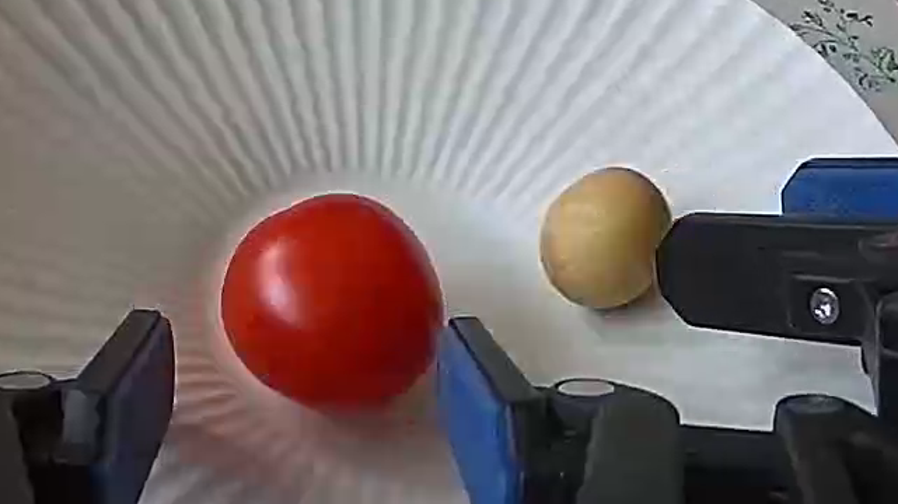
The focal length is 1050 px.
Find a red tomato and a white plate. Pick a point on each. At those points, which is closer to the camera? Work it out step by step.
Red tomato: at (334, 301), depth ≈ 16.4 cm
White plate: at (58, 67), depth ≈ 20.8 cm
Compare the depths: 16.4 < 20.8
Closer to the camera: red tomato
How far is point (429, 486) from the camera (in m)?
0.164
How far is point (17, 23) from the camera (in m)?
0.208
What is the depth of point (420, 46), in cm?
23.7
